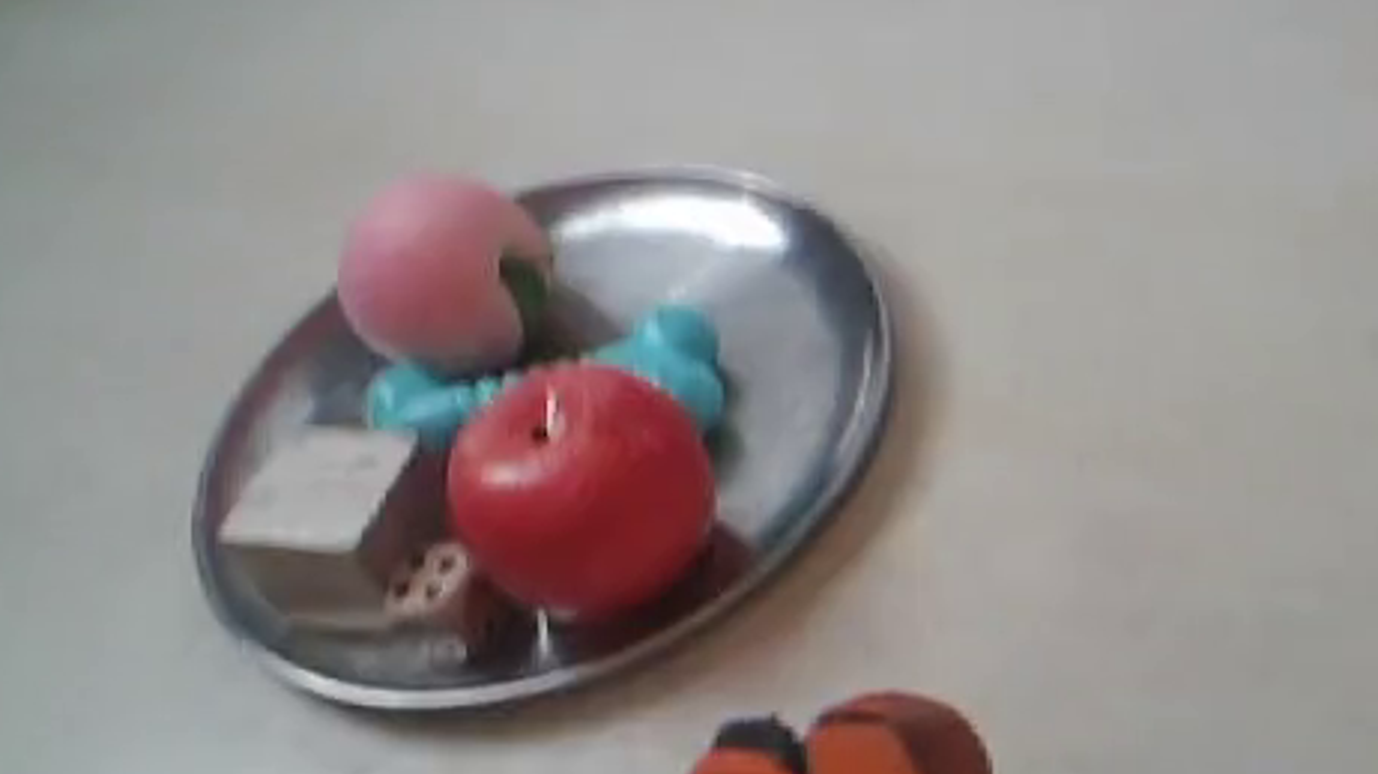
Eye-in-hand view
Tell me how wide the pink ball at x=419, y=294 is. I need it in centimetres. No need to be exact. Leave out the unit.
6

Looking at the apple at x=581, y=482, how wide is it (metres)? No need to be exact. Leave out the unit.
0.08

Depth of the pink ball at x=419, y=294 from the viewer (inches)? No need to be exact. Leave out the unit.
21

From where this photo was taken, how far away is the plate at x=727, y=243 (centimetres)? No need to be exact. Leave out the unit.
59

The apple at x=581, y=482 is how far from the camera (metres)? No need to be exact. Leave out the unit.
0.42

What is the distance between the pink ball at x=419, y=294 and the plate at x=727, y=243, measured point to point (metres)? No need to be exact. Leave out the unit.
0.13

